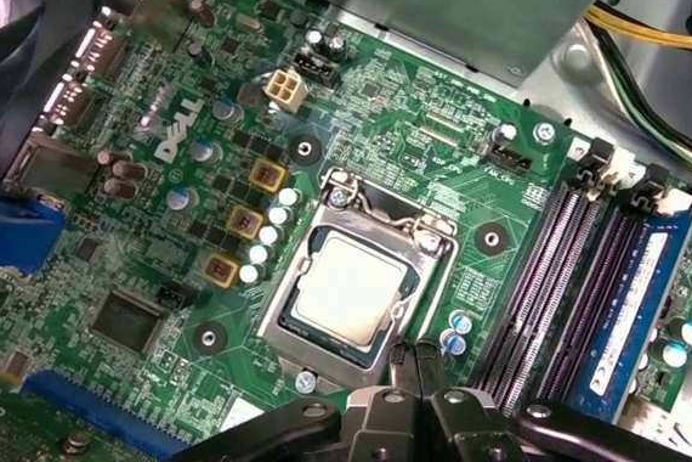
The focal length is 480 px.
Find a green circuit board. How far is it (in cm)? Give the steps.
Pixel: (403, 122)
Edges: (181, 437), (366, 36)
Apparent span = √((366 - 181)² + (437 - 36)²) = 442 px
Real span ≈ 16.0 cm
Distance = focal length × real span / apparent span = 480 × 16.0 / 442 = 17.4 cm
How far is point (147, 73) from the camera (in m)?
0.184
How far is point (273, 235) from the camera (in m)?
0.167
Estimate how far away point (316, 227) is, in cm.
16.9
